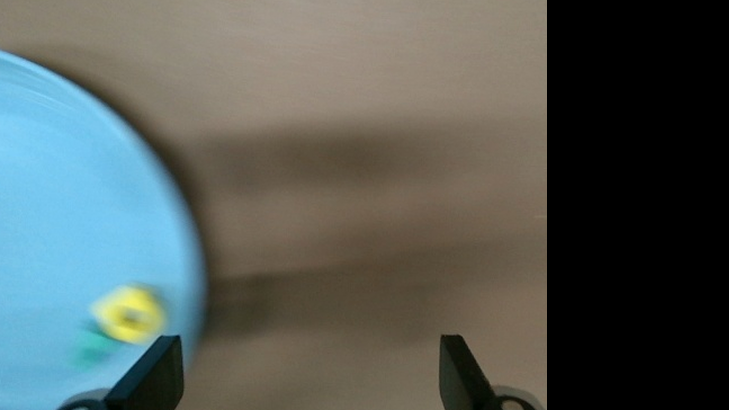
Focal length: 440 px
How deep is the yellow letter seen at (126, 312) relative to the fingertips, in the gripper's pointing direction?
4.8 cm.
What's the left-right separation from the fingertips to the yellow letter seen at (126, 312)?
Left by 9.4 cm.
